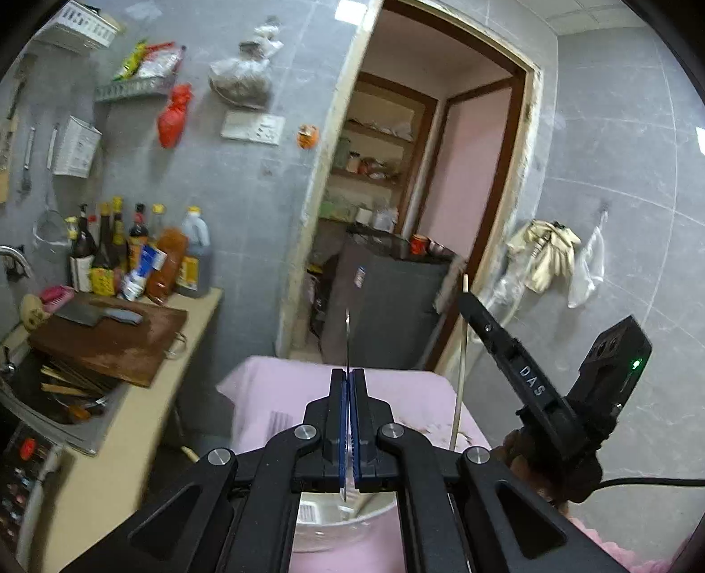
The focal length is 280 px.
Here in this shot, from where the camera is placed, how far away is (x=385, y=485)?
62 millimetres

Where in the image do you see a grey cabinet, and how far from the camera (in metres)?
(386, 299), 1.369 metres

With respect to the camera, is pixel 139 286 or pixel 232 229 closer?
pixel 139 286

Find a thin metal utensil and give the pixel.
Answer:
[347,334]

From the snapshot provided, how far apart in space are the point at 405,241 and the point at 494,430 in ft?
4.17

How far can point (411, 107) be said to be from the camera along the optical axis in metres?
1.88

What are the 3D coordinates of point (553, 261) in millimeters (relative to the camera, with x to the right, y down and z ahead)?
(687, -98, 766)

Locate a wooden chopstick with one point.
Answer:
(462, 375)

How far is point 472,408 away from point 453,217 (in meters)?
1.09

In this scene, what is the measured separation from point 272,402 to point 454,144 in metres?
1.86

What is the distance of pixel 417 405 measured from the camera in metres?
0.55

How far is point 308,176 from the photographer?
753mm

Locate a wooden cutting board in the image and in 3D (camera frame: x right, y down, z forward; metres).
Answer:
(108,343), at (-0.481, 0.102, 0.378)

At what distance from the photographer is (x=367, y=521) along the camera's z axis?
0.20 meters

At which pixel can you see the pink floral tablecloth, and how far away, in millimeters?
[283, 397], 471 millimeters

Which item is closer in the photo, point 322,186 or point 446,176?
point 322,186

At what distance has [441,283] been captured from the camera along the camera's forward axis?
1.43 m

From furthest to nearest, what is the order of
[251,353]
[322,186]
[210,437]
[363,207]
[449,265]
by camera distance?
1. [363,207]
2. [449,265]
3. [210,437]
4. [251,353]
5. [322,186]

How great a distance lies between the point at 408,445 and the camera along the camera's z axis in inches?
2.64

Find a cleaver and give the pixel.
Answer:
(95,314)

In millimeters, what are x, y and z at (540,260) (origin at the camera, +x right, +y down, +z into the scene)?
(646, -103, 794)

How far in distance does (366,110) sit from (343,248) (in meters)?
1.19

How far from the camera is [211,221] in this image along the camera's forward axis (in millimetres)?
726
